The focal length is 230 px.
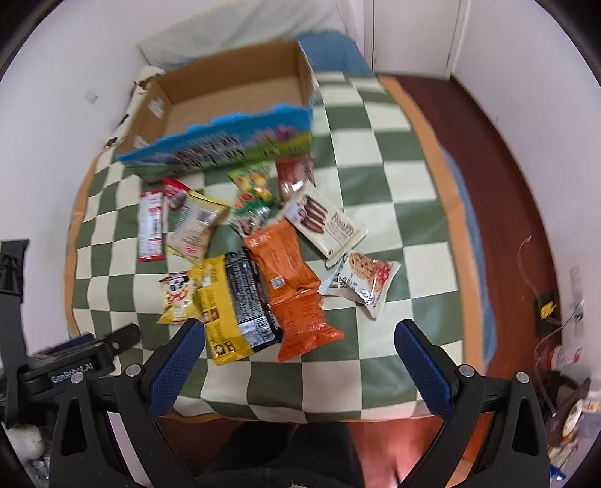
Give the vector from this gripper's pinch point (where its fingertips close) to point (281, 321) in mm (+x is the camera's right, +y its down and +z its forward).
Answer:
(-24, 55, 176)

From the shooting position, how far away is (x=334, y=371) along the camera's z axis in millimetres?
297

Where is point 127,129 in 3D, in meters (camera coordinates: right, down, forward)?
(-0.320, -0.232, 0.298)

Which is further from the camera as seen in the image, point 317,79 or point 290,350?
point 317,79

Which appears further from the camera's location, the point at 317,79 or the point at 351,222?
the point at 317,79

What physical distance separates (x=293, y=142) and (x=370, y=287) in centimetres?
24.9

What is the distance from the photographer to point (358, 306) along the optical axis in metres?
0.322

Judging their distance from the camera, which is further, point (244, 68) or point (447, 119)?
point (447, 119)

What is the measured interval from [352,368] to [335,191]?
0.269 m

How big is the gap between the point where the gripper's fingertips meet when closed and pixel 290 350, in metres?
0.184

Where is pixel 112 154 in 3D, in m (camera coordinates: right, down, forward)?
(-0.507, -0.270, 0.434)

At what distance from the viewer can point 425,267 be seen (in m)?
0.319

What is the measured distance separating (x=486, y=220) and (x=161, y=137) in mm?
1544

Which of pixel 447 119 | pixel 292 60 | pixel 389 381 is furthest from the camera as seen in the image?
pixel 447 119

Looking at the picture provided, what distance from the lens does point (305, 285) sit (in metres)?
0.321

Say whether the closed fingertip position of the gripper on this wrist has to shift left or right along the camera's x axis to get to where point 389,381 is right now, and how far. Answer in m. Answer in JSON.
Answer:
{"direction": "right", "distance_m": 0.129}

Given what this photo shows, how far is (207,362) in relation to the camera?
325 mm

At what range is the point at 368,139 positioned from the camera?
370 millimetres

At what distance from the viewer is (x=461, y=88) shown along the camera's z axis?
4.230 ft

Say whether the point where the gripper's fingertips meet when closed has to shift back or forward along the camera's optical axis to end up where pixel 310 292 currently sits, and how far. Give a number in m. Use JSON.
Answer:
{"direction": "forward", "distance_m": 0.186}

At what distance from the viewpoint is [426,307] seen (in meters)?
0.307

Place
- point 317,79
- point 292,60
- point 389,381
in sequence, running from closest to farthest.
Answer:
point 389,381, point 292,60, point 317,79

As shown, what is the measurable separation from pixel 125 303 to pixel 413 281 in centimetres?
50.6

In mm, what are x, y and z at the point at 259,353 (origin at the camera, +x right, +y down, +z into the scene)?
(-59, 147, 320)

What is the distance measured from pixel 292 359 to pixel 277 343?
33 millimetres

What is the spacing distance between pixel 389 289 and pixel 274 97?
0.436m

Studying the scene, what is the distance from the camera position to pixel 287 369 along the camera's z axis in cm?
30.7
